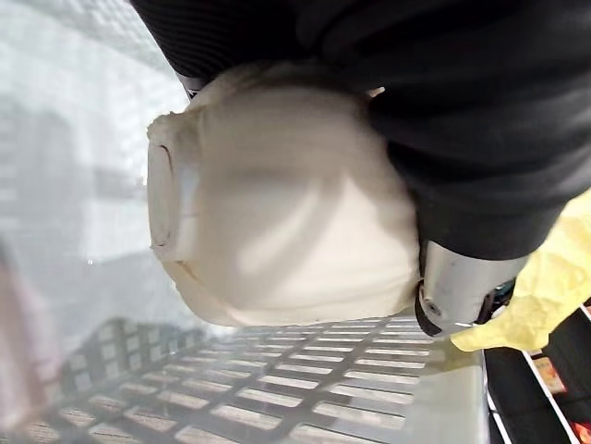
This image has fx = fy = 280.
Prompt: I'm wondering how far pixel (464,274) is from pixel (336,98). Answer in cm. Return JSON.
Response: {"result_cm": 5.6}

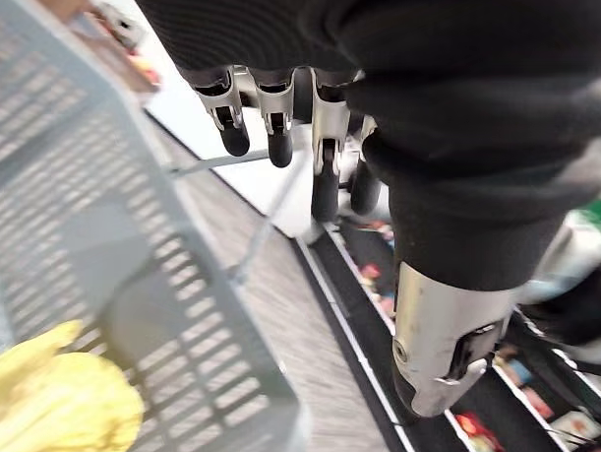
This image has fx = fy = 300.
Prompt: I'm wondering how far pixel (136,215) is from pixel (103,161). Answer in cm. Return JSON.
Response: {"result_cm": 6.2}

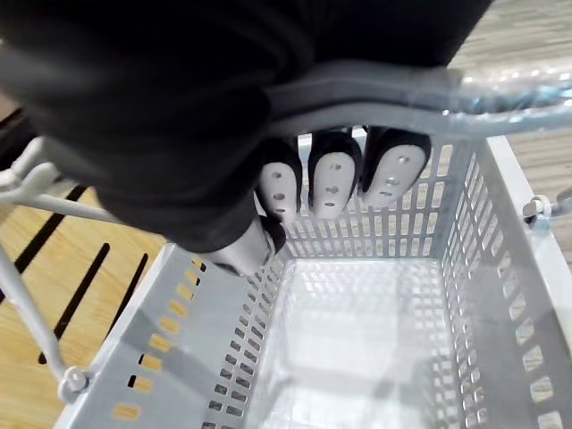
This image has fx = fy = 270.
Prompt: I'm wondering how far pixel (483,121) is from pixel (228,212). Answer in cm. Return JSON.
Response: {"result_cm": 6.6}

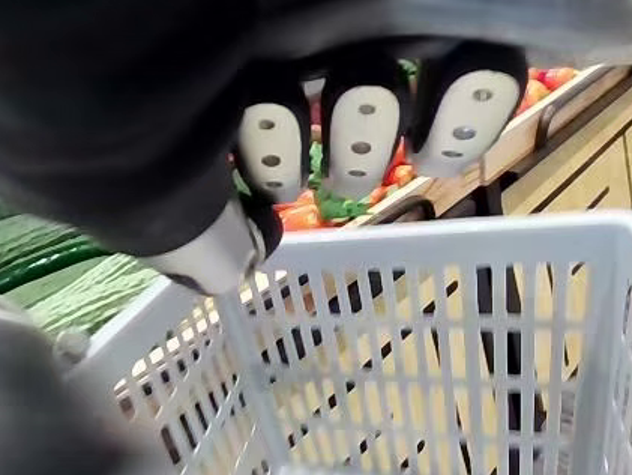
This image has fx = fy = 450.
Prompt: I'm wondering how far pixel (173,149) is from pixel (63,372). Answer in cm. Return JSON.
Response: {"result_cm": 12.9}

